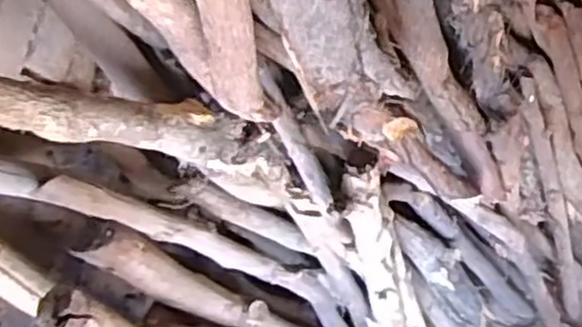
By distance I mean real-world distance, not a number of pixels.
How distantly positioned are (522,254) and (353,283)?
250 millimetres

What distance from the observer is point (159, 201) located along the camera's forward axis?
3.074 ft

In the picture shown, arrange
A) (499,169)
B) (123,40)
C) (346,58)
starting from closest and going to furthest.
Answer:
(346,58) < (123,40) < (499,169)

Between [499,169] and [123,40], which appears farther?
[499,169]

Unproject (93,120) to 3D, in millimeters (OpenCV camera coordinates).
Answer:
(-154, -36, 637)

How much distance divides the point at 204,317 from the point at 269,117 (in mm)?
253

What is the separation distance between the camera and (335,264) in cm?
97.1

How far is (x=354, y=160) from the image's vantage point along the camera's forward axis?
2.561ft

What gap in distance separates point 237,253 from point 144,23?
30.3 cm

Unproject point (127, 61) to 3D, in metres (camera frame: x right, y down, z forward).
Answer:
(-0.151, -0.098, 0.745)

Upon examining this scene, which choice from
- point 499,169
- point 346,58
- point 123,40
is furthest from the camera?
point 499,169

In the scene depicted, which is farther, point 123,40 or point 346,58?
point 123,40

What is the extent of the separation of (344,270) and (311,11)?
1.517ft

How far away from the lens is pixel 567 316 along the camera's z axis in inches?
44.51

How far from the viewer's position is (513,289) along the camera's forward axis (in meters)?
1.120

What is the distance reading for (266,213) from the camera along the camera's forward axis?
0.915 metres

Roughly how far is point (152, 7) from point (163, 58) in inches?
3.10

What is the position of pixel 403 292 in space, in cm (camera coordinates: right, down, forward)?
(14.4, 16.4, 95.4)

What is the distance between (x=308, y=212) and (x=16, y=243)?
0.295 metres

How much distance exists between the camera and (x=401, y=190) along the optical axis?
959mm

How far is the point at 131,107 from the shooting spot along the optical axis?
2.194 feet

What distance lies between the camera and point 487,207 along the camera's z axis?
38.63 inches
